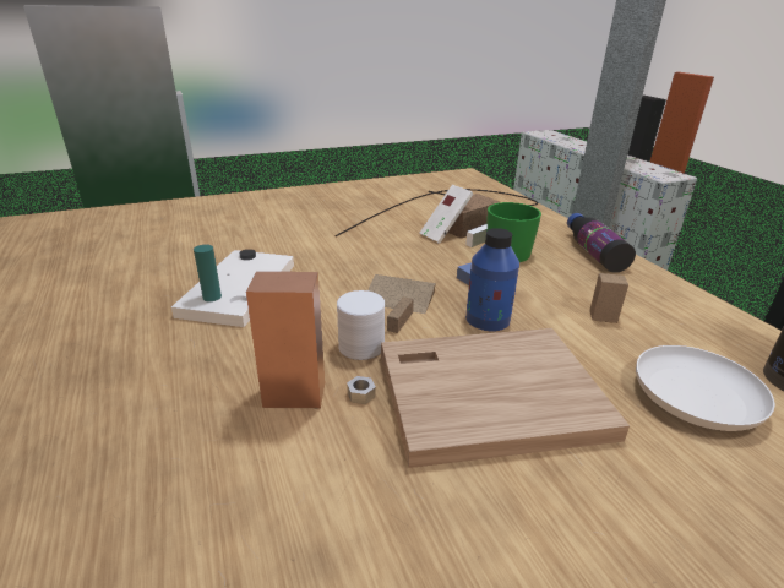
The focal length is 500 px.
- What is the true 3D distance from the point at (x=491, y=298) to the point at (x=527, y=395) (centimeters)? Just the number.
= 14
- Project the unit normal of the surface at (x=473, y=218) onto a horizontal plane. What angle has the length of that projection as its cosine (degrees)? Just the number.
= 0
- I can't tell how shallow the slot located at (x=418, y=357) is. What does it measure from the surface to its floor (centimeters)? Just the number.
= 1
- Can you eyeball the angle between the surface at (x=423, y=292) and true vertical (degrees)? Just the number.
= 76
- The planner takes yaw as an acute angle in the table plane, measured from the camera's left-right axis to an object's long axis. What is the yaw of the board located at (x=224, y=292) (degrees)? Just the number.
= 79
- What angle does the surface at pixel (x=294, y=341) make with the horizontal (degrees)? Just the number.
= 90
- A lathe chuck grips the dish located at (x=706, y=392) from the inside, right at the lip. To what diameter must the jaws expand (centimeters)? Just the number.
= 12
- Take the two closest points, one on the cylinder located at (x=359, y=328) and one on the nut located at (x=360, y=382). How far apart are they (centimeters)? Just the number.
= 4
